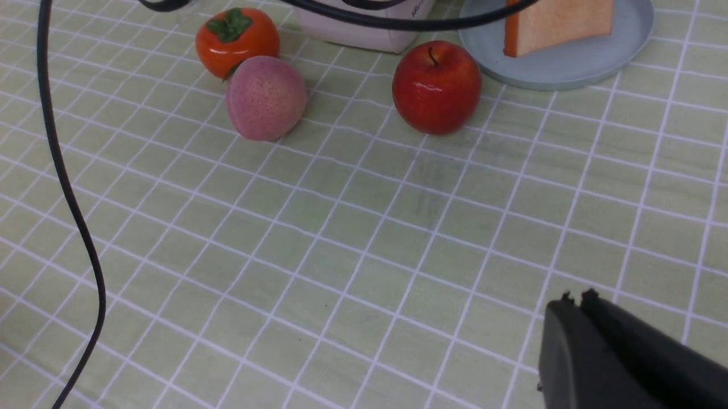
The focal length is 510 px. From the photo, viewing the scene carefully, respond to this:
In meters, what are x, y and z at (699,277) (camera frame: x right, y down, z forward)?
(0.235, 0.046, 0.375)

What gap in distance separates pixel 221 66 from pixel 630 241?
0.430m

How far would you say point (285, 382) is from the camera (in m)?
0.393

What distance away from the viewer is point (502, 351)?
0.374 meters

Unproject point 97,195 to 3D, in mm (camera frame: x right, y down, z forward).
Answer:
(-289, -19, 540)

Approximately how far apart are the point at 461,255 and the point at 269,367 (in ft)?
0.578

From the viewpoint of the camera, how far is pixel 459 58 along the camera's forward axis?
447 mm

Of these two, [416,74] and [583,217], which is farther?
[416,74]

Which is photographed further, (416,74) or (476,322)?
(416,74)

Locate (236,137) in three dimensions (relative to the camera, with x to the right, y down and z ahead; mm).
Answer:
(-146, -81, 547)

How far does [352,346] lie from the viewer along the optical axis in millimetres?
398

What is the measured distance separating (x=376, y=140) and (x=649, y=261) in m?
0.259

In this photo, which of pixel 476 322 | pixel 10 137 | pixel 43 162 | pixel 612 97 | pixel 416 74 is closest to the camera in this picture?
pixel 476 322

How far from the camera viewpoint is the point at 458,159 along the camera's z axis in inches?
18.67

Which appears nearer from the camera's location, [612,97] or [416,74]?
[416,74]

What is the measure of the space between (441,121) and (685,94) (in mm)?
222

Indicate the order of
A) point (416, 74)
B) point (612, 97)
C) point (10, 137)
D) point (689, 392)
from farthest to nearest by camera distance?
point (10, 137)
point (612, 97)
point (416, 74)
point (689, 392)

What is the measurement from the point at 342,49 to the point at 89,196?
315 mm

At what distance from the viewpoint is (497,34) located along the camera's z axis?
0.548 meters

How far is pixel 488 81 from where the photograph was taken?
520 millimetres

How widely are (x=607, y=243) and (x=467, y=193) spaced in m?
0.119

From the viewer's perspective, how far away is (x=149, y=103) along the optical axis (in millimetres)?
605

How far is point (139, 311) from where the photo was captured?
0.452m
